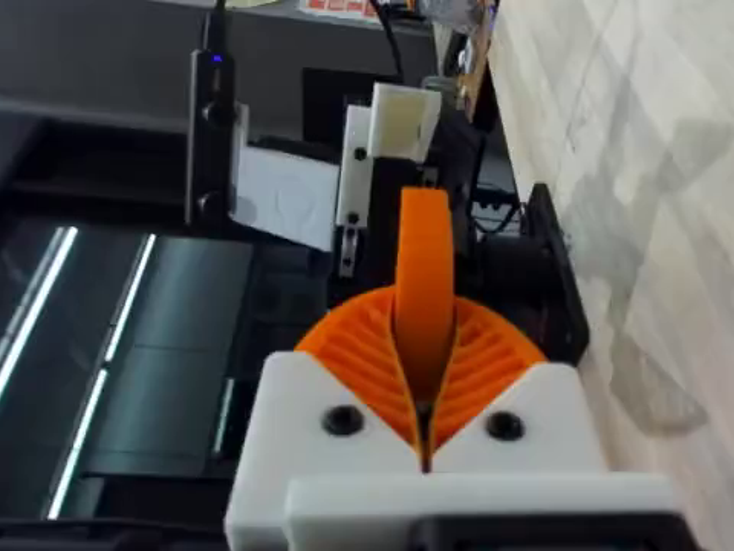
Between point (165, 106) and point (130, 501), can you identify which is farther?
point (165, 106)

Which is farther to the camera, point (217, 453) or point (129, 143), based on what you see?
point (129, 143)

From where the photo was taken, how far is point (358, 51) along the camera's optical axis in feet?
10.105

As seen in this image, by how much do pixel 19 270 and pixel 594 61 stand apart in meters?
3.497

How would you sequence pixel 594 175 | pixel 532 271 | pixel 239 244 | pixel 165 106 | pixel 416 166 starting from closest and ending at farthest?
pixel 416 166 → pixel 594 175 → pixel 532 271 → pixel 165 106 → pixel 239 244

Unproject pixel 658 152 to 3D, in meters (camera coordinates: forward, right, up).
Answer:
(0.337, 0.183, 0.077)

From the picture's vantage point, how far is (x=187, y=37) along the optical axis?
3188mm

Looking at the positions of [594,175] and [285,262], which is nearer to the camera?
[594,175]

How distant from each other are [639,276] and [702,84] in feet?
0.389

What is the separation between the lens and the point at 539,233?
0.515 metres

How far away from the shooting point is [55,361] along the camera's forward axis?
3115 mm

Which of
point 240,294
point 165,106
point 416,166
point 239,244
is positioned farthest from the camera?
point 239,244

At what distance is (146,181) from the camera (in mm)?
3472

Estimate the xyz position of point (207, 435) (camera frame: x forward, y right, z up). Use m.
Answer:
(3.130, -0.862, -0.869)

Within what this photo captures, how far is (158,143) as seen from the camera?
141.87 inches

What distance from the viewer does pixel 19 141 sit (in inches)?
132.73

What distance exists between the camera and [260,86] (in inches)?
128.96

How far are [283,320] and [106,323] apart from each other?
39.66 inches

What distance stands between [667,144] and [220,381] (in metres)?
3.247

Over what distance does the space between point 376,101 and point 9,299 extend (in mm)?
3423

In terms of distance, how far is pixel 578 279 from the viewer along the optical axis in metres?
0.446

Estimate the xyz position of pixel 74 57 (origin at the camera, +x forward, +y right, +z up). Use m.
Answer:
(3.276, -1.646, 1.234)

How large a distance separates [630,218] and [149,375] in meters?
3.311
